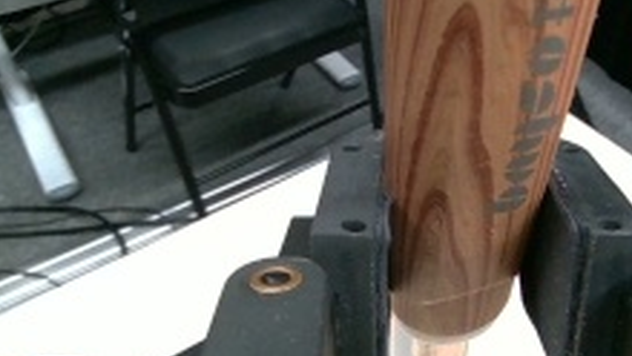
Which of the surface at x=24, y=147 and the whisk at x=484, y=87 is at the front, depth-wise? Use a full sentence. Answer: Checking the surface at x=24, y=147 against the whisk at x=484, y=87, the one with less depth is the whisk at x=484, y=87.
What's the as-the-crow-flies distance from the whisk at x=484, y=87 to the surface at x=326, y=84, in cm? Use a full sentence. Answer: The real-world distance between the whisk at x=484, y=87 and the surface at x=326, y=84 is approximately 166.2 centimeters.
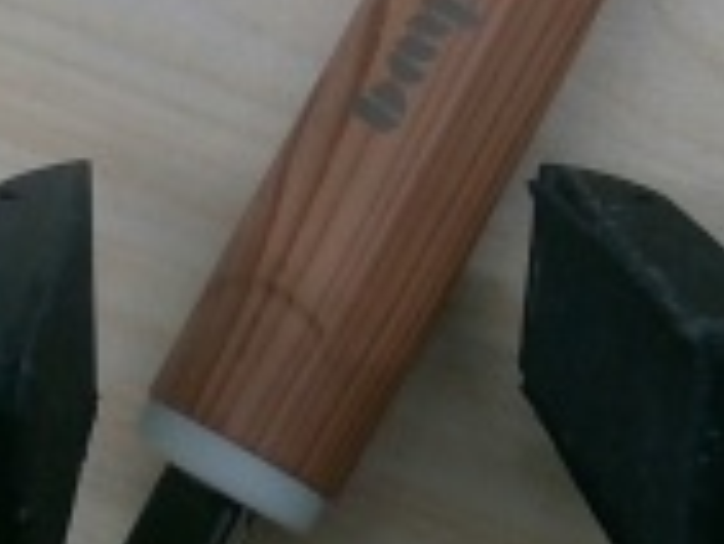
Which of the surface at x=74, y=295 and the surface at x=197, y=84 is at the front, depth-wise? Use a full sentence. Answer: Checking the surface at x=74, y=295 against the surface at x=197, y=84, the one with less depth is the surface at x=74, y=295.
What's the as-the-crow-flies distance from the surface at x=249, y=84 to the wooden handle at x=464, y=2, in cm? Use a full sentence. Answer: The real-world distance between the surface at x=249, y=84 and the wooden handle at x=464, y=2 is approximately 3.0 centimeters.
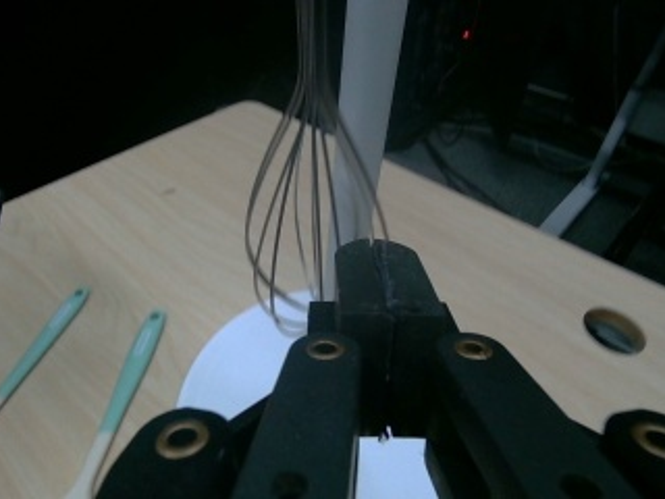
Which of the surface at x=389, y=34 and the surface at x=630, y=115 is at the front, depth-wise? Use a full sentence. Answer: Checking the surface at x=389, y=34 against the surface at x=630, y=115, the one with less depth is the surface at x=389, y=34.
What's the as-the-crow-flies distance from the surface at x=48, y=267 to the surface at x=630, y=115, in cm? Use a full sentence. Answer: The real-world distance between the surface at x=48, y=267 and the surface at x=630, y=115 is approximately 157.4 centimeters.
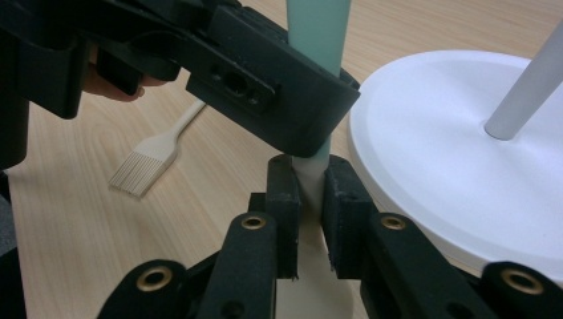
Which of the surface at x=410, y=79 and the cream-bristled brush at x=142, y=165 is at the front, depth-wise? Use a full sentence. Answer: Checking the surface at x=410, y=79 against the cream-bristled brush at x=142, y=165, the one with less depth is the cream-bristled brush at x=142, y=165.
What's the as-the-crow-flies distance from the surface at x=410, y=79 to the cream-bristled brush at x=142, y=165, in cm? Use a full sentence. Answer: The real-world distance between the surface at x=410, y=79 and the cream-bristled brush at x=142, y=165 is approximately 22.6 centimeters.
